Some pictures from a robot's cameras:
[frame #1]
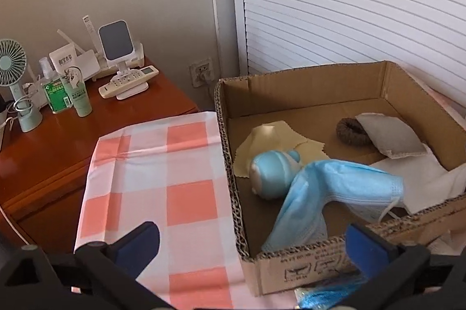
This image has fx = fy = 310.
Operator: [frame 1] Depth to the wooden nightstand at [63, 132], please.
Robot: roughly 52.9 cm
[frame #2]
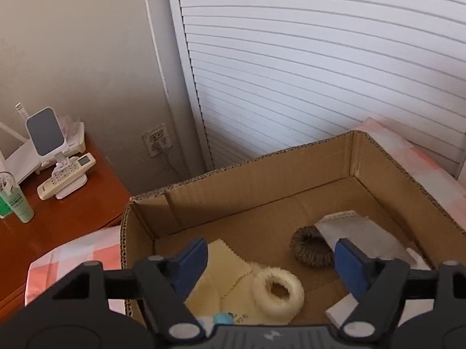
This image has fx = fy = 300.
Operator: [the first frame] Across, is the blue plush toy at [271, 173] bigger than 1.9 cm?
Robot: yes
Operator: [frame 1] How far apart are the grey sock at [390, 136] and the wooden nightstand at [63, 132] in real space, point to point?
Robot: roughly 57.2 cm
